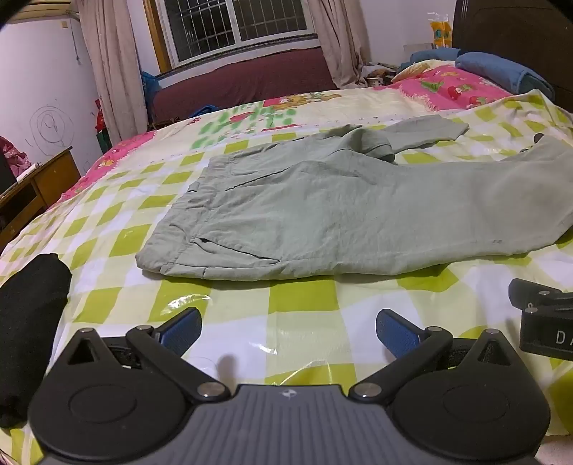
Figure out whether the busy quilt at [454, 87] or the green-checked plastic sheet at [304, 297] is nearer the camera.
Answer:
green-checked plastic sheet
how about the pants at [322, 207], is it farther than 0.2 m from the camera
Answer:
yes
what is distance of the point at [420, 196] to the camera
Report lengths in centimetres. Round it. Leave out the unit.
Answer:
27
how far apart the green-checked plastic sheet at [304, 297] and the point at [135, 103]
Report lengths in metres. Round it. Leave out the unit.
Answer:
2.46
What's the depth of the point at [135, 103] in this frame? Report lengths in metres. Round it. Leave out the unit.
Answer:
1.80
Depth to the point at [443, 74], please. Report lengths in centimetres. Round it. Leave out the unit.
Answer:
67
